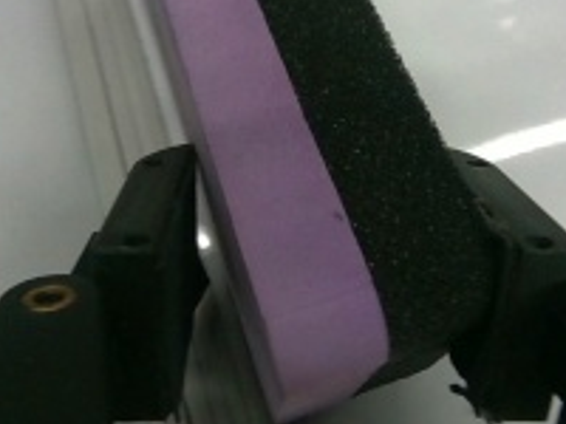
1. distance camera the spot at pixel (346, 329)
~3.0in
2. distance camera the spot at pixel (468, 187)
~3.2in
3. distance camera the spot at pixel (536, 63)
~5.5in
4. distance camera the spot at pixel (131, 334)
~3.0in
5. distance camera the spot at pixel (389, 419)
~4.5in
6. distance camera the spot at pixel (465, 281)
~3.0in
